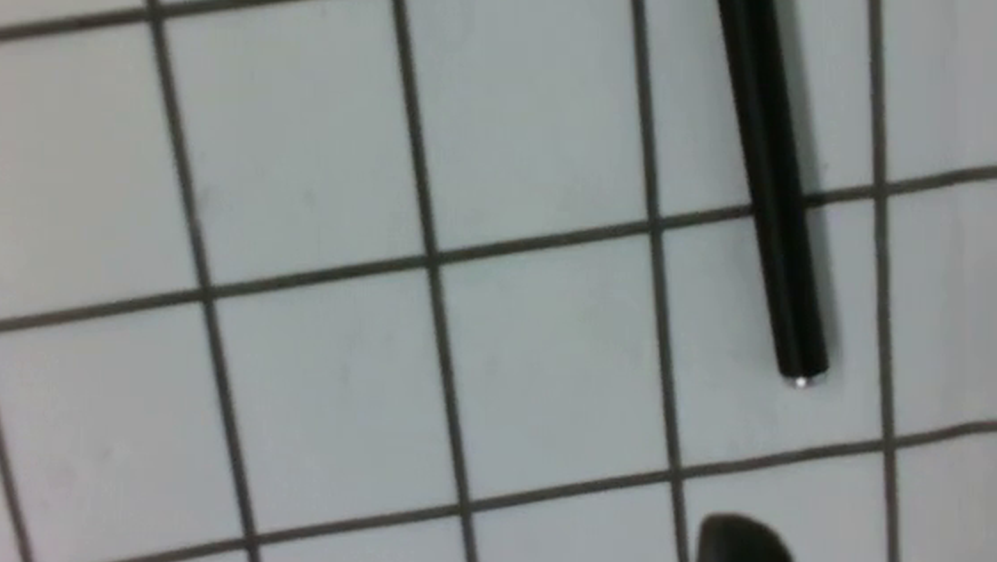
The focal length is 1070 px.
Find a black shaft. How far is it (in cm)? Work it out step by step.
Location: (784, 287)
Edges: (738, 122), (789, 115)
Size in pixels = √((789 - 738)² + (122 - 115)²) = 51 px
Physical size ≈ 1.1 cm
Distance from the camera = focal length · physical size / size in pixels = 1070 · 1.1 / 51 = 23.1 cm
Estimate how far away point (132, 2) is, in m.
0.220
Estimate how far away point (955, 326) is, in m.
0.254
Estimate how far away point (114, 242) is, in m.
0.235
